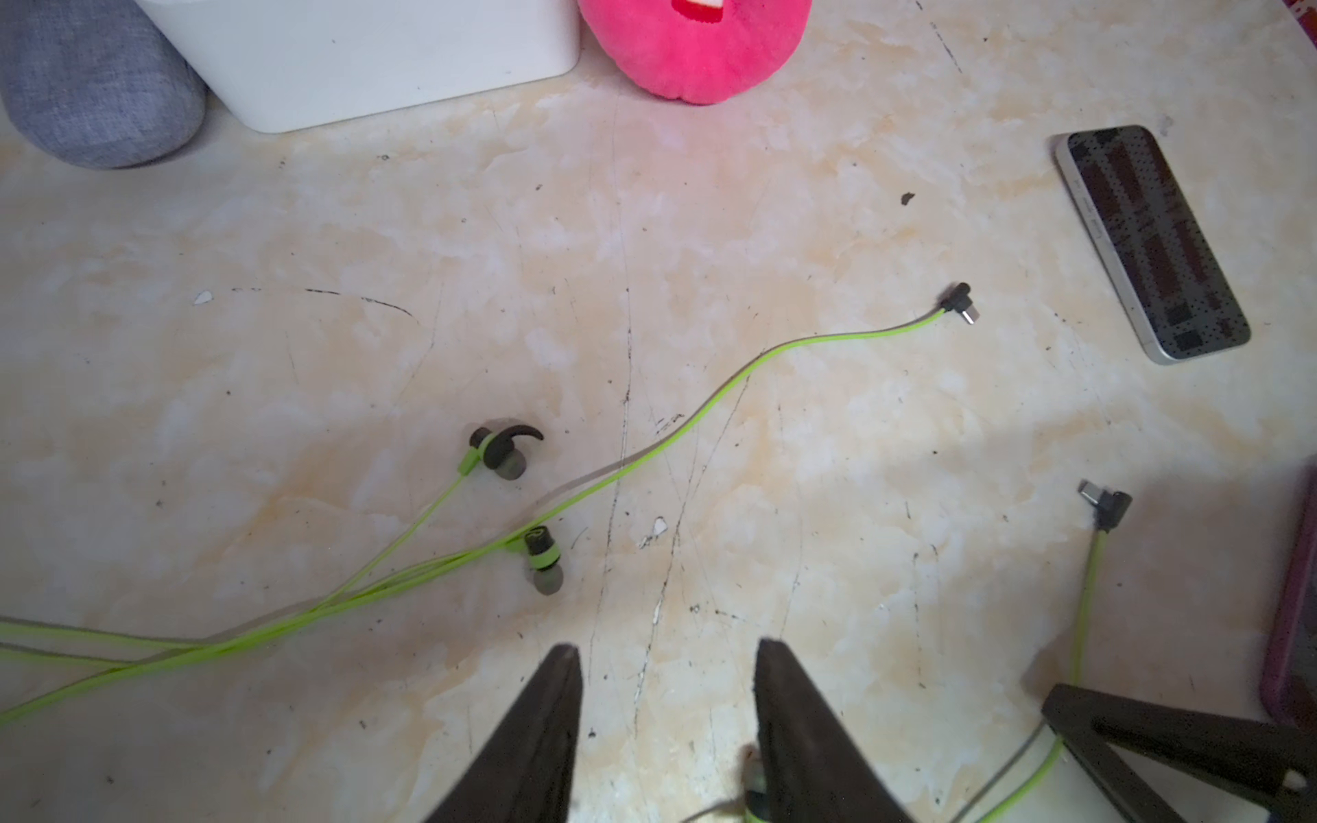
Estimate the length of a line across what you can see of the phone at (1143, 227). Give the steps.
Actual size ≈ 14.7 cm
Opposite edges: (1097, 130), (1204, 354)
Size in the image = sqrt((1204 - 1097)^2 + (354 - 130)^2) = 248 px
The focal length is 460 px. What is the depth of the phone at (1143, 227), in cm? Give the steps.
Distance = focal length * actual size / size in the image = 460 * 14.7 / 248 = 27.3 cm
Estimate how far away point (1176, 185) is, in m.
0.30
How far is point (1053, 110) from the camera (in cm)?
31.5
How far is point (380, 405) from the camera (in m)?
0.20
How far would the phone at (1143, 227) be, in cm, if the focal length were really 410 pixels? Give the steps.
Distance = focal length * actual size / size in the image = 410 * 14.7 / 248 = 24.3 cm
